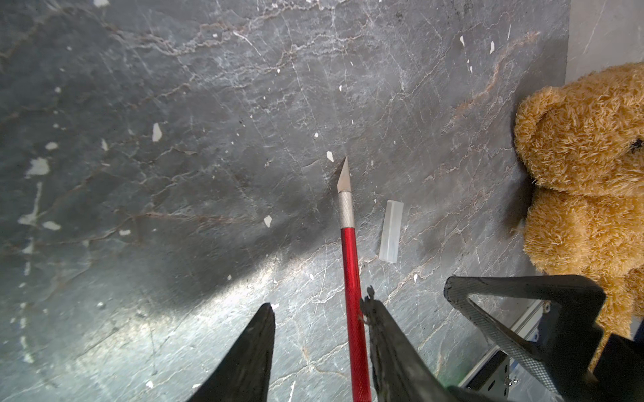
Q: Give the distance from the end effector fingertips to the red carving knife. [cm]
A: 2.2
